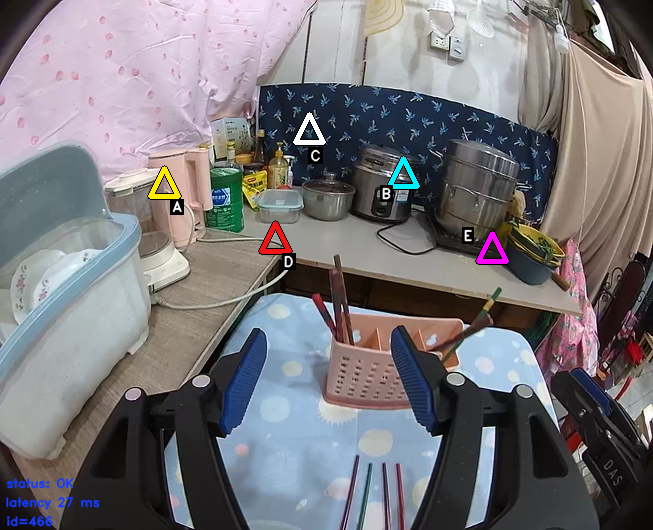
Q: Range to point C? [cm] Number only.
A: 101.2
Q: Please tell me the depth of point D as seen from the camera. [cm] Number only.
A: 71.4
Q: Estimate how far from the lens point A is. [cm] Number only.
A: 41.8
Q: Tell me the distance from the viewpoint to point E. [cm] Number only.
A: 74.2
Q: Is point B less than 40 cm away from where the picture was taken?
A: No.
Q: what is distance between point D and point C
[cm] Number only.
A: 61.8
